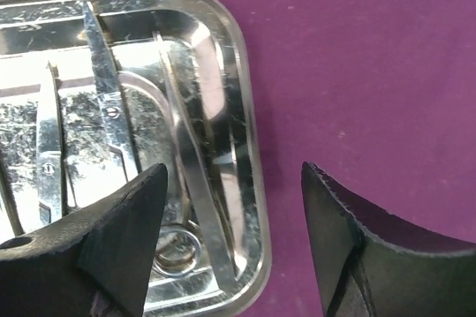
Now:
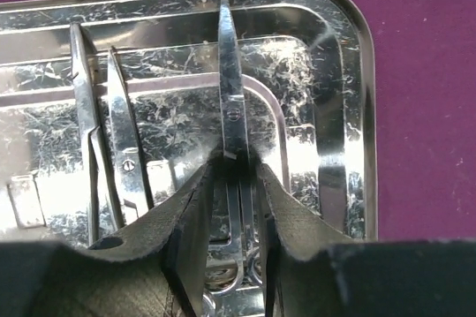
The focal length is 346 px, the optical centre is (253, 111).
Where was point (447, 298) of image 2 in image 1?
on the gripper
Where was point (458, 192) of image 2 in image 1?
[345, 162]
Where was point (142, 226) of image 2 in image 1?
on the gripper
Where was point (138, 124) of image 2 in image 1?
[29, 126]
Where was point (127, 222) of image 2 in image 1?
[27, 222]
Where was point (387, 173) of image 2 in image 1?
[277, 150]
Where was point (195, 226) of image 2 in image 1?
on the gripper
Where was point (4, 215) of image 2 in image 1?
out of view
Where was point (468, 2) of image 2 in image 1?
out of view
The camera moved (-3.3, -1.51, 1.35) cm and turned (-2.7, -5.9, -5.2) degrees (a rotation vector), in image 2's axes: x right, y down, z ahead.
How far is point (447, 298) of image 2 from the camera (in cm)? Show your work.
Match in image 1: it moves with the camera, so can't triangulate
Depth ≈ 3.0 cm
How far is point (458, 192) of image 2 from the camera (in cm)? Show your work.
Match in image 1: (345, 162)
Lens distortion: small
Corrected for the turn = (345, 162) rotated by (2.7, 5.9, 5.2) degrees = (379, 157)
Shift in x = 379 − 458 = -79 px
Pixels from centre = 379 − 253 = 126 px
Depth = (focal length × move right − pixels from centre × move ahead) / shift = (346 × (-3.3) − 126 × 1.35) / (-79) = (-1141.8 − 170.1) / (-79) = -1311.9 / (-79) = 16.6 cm
